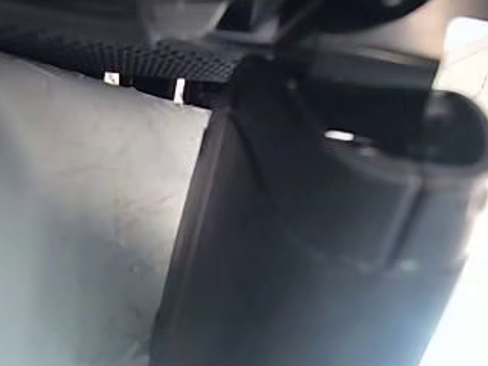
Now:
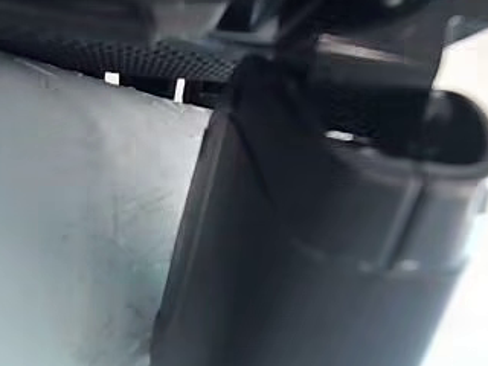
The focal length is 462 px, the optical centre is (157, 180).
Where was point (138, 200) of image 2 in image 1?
moved
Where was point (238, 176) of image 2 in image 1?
on the gripper
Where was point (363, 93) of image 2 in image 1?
on the gripper
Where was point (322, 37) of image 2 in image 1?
on the gripper
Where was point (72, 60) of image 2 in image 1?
on the gripper
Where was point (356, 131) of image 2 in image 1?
on the gripper
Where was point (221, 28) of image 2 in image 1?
on the gripper
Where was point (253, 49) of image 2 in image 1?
on the gripper
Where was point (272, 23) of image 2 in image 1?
on the gripper
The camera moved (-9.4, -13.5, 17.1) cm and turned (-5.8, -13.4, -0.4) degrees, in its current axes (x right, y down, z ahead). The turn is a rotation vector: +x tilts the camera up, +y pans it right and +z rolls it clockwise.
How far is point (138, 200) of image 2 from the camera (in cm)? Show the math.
Match in image 1: it moved, so can't triangulate
Depth ≈ 10.1 cm
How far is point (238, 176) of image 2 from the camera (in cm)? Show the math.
Match in image 1: it moves with the camera, so can't triangulate
Depth ≈ 6.3 cm
